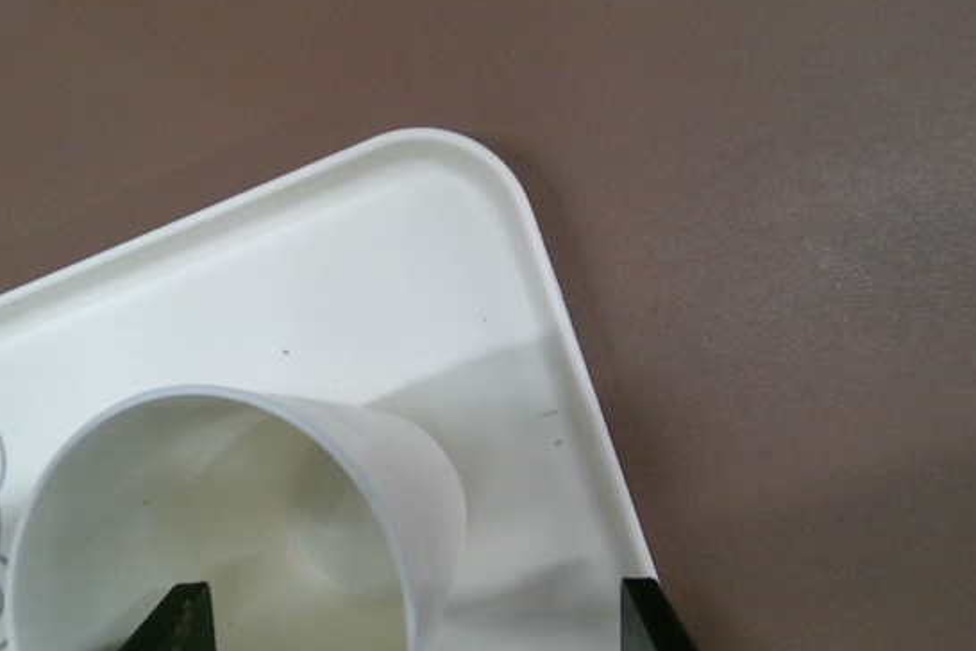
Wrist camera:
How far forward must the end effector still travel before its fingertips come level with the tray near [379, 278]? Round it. about 4 centimeters
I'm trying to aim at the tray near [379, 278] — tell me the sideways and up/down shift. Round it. left: 1 centimeter; up: 7 centimeters
